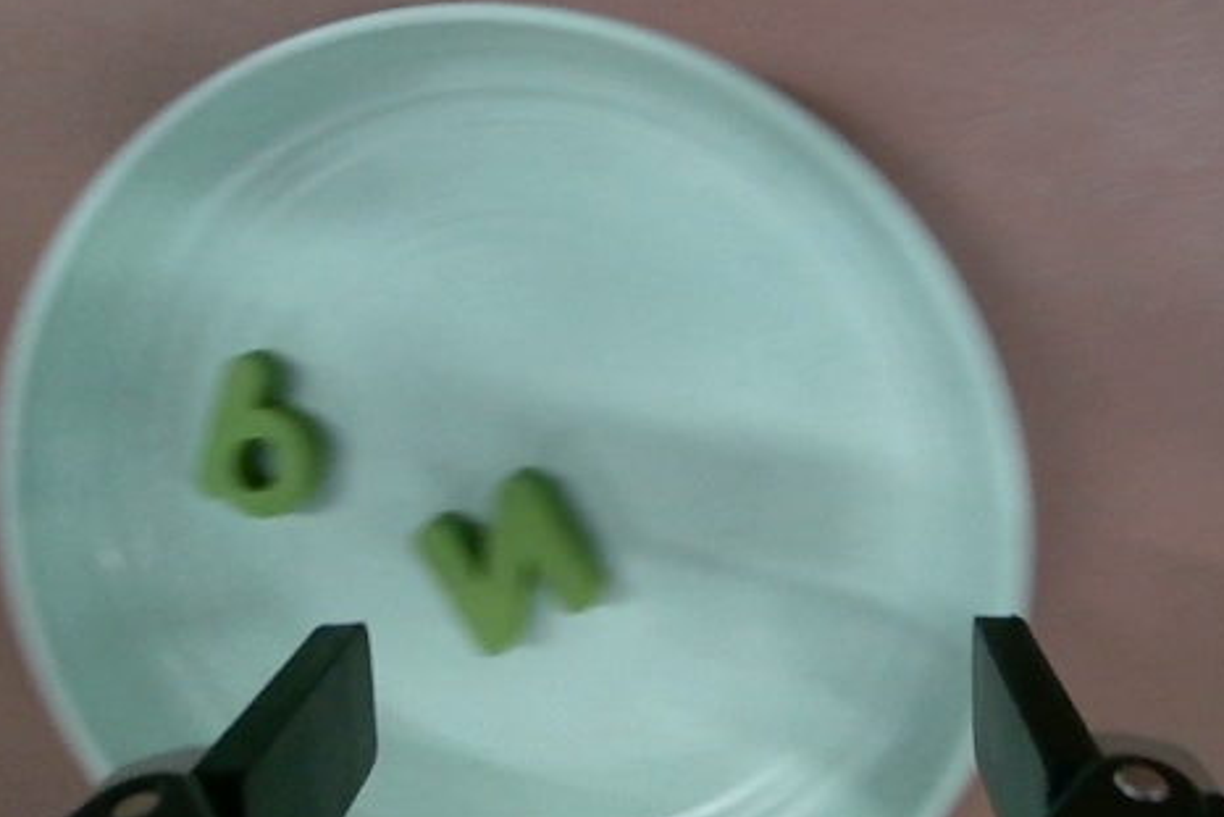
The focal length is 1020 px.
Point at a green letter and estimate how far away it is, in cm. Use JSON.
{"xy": [492, 568], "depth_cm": 20.6}
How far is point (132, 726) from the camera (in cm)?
20.9
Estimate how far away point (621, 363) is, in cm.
20.5
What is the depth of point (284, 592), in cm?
21.8
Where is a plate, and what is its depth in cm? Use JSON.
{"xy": [521, 240], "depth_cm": 20.3}
